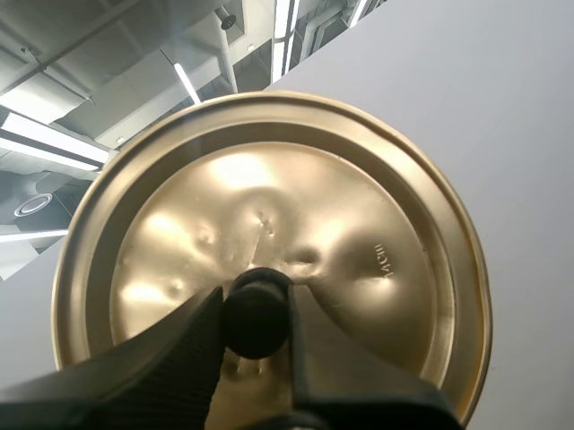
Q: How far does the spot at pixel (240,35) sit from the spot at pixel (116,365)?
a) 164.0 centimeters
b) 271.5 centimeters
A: b
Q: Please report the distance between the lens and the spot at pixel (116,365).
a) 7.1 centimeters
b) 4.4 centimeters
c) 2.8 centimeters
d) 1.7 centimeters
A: a
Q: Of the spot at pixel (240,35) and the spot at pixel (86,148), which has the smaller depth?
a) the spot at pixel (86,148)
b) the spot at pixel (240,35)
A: a
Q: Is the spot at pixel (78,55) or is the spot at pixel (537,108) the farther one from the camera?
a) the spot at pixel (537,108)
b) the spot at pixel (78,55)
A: b
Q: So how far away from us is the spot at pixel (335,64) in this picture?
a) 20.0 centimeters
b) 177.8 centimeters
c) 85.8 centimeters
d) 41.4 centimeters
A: d
